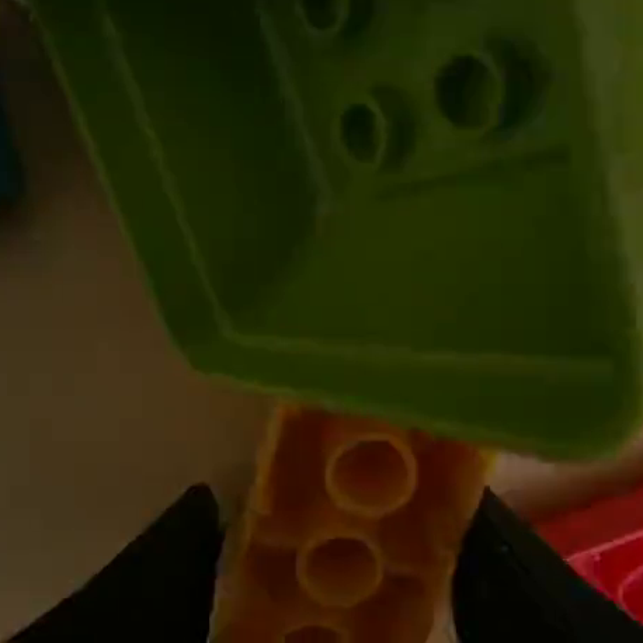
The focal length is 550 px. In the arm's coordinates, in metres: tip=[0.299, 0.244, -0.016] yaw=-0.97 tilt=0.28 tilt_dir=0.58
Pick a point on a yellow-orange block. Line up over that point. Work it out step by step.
Yellow-orange block: at (355, 531)
Spot straight below the gripper: (336, 510)
Gap right in the image ≈ 0.003 m
Gap up in the image ≈ 0.008 m, after correcting for the viewing angle (in raw pixels, the point is below the landing spot)
Image right, in the arm's axes = (cos(yaw), sin(yaw)) = (cos(-0.97), sin(-0.97)) = (0.565, -0.825)
Image up, in the arm's axes = (-sin(yaw), cos(yaw)) = (0.825, 0.565)
Move = gap right × image right + gap up × image up = 0.003 × (0.565, -0.825) + 0.008 × (0.825, 0.565) = (0.008, 0.002) m
Target = tip + move = (0.299, 0.244) + (0.008, 0.002) = (0.307, 0.246) m
Distance to move = √(0.008² + 0.002²) = 0.008 m
Lined up to begin with (within 0.02 m)? 0.008 < 0.02, so yes
